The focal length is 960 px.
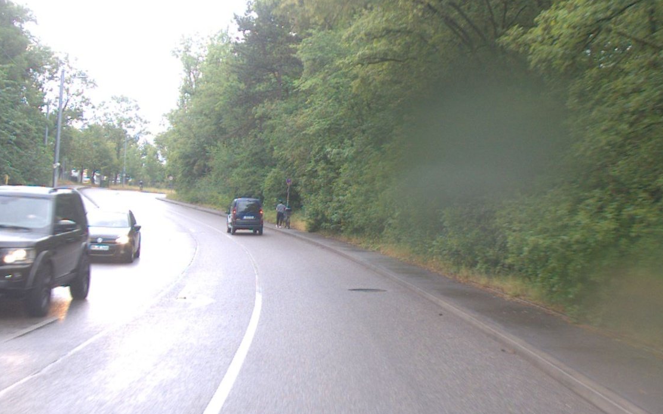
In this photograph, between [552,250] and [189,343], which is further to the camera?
[552,250]

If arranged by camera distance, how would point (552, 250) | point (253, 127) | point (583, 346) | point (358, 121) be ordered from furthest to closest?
point (253, 127) > point (358, 121) > point (552, 250) > point (583, 346)

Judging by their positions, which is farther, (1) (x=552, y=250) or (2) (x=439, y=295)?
(2) (x=439, y=295)

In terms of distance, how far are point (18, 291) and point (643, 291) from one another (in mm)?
8972

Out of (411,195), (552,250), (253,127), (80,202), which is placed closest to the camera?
(552,250)

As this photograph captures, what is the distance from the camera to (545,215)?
14.6 meters

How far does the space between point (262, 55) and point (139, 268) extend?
37.1m

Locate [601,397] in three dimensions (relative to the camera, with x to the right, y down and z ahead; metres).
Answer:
(2.28, 1.52, 7.99)

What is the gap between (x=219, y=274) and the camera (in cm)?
2460

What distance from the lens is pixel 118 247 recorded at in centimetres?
2827

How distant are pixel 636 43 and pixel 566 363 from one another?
7.48m

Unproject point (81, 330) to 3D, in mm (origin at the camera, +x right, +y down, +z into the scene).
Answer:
(-3385, 1599, 13267)

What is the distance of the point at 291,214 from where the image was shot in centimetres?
5629

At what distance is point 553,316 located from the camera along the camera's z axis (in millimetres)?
14243

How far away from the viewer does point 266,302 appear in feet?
57.5

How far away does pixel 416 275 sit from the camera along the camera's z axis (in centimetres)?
2306

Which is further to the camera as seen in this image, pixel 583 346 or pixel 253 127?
pixel 253 127

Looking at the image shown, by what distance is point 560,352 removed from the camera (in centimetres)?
1032

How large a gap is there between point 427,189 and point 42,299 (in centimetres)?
1329

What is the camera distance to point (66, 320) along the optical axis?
47.0 ft

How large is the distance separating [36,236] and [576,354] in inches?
338

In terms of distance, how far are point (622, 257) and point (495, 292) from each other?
5308mm

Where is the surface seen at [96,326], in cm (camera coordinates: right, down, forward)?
(-325, 158, 1351)
